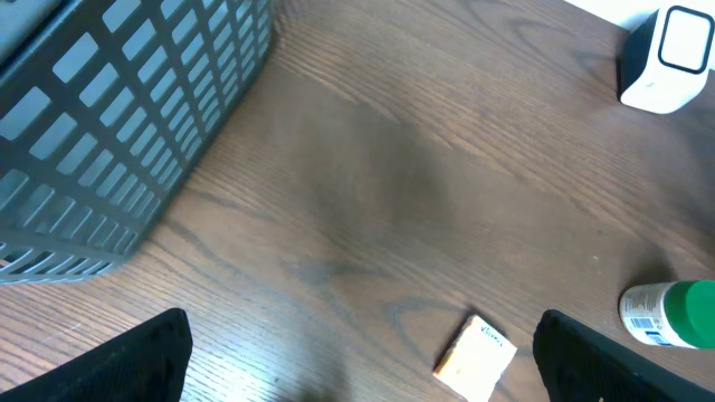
lens-to-point (260, 76) distance - 45 centimetres
point (130, 300) minus point (171, 61) depth - 11 centimetres
point (208, 73) observed depth - 31 centimetres
point (511, 112) camera distance - 49 centimetres
proximity winner point (59, 239) vs point (587, 232) - point (59, 239)
spatial distance point (208, 73) to point (59, 239) - 17 centimetres
